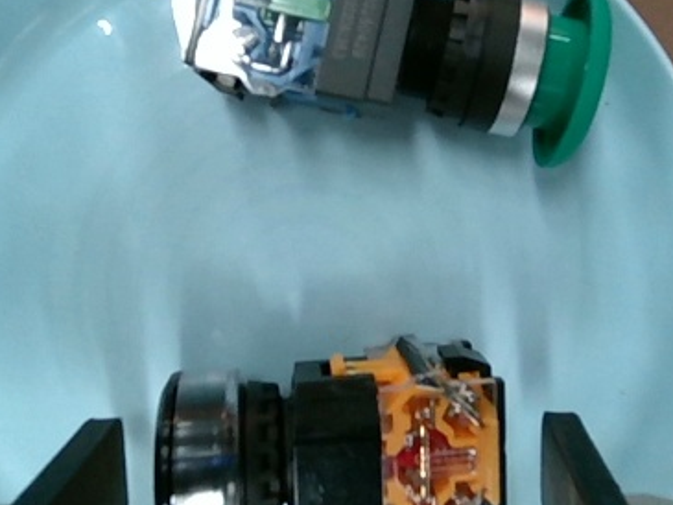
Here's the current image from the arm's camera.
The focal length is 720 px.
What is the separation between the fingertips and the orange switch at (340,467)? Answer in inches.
approximately 1.2 in

